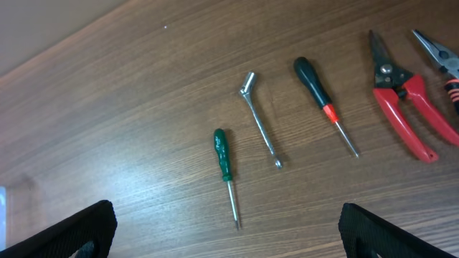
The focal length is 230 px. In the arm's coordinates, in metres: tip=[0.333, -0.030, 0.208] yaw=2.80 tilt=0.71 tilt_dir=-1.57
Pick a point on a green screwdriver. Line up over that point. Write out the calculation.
Green screwdriver: at (222, 149)
Where the gripper would land: (275, 192)
Gap right in the picture: about -0.068 m
Gap up in the picture: about 0.057 m
Picture right, in the arm's axes = (cos(yaw), sin(yaw)) = (cos(2.80), sin(2.80)) = (-0.942, 0.335)
Picture up, in the arm's axes = (-sin(yaw), cos(yaw)) = (-0.335, -0.942)
Move = gap right * picture right + gap up * picture up = -0.068 * (-0.942, 0.335) + 0.057 * (-0.335, -0.942) = (0.045, -0.076) m
New position = tip + move = (0.333, -0.030) + (0.045, -0.076) = (0.378, -0.106) m
Distance to move = sqrt(0.045^2 + (-0.076)^2) = 0.088 m
Already lined up (within 0.02 m)? 0.088 >= 0.02, so no
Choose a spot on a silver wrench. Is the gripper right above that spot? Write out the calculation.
Silver wrench: at (251, 78)
Where the gripper would land: (275, 192)
Gap right in the picture: about -0.027 m
Gap up in the picture: about 0.157 m
Picture right, in the arm's axes = (cos(yaw), sin(yaw)) = (cos(2.80), sin(2.80)) = (-0.942, 0.335)
Picture up, in the arm's axes = (-sin(yaw), cos(yaw)) = (-0.335, -0.942)
Move = gap right * picture right + gap up * picture up = -0.027 * (-0.942, 0.335) + 0.157 * (-0.335, -0.942) = (-0.027, -0.157) m
New position = tip + move = (0.333, -0.030) + (-0.027, -0.157) = (0.306, -0.187) m
Distance to move = sqrt((-0.027)^2 + (-0.157)^2) = 0.159 m
Lined up (within 0.02 m)? 0.159 >= 0.02, so no
